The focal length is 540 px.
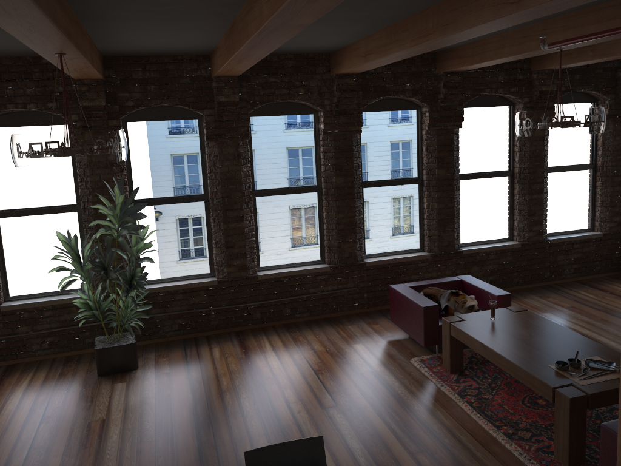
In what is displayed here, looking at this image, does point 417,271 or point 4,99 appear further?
point 417,271

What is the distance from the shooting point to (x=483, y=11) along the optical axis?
3561 mm

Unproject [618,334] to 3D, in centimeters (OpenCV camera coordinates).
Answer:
(351, 144, 613)

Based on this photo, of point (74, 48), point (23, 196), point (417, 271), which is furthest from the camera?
point (417, 271)

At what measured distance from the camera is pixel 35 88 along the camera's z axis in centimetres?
581

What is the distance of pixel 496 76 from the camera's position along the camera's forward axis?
24.1ft

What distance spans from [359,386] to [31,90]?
464 cm

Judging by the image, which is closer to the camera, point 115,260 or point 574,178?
point 115,260

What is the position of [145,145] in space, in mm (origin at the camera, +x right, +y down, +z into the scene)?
(-1973, -750, 6416)

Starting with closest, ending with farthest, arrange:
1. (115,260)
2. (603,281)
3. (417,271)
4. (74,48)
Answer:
(74,48)
(115,260)
(417,271)
(603,281)

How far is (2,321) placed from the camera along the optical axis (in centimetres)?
606

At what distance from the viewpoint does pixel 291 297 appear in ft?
22.8

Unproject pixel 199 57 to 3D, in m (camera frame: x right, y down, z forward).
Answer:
(-1.28, -1.75, 6.23)

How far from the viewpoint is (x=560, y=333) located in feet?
15.9

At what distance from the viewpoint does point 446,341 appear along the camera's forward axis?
17.6ft

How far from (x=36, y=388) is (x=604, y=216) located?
8000 mm

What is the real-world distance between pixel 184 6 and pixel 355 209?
12.6 ft

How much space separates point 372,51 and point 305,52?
50.9 inches

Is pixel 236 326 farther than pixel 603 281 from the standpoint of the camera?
No

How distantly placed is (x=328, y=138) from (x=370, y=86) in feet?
2.80

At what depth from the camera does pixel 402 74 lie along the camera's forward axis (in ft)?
22.8

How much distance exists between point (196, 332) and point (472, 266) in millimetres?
3912

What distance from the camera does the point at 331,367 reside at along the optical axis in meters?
5.64
